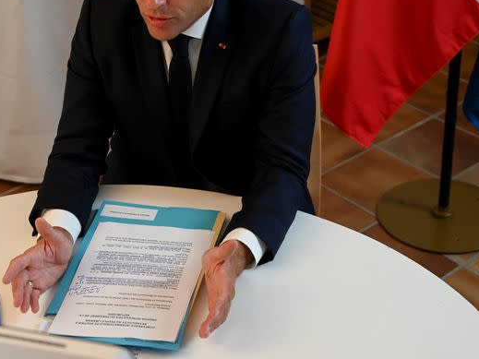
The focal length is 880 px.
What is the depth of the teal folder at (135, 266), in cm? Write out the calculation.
Edges: (157, 205), (107, 343)
Real size ≈ 24.0 cm
Apparent size = √((157 - 107)² + (343 - 205)²) = 147 px
Distance from the camera = focal length × real size / apparent size = 880 × 24.0 / 147 = 143.7 cm
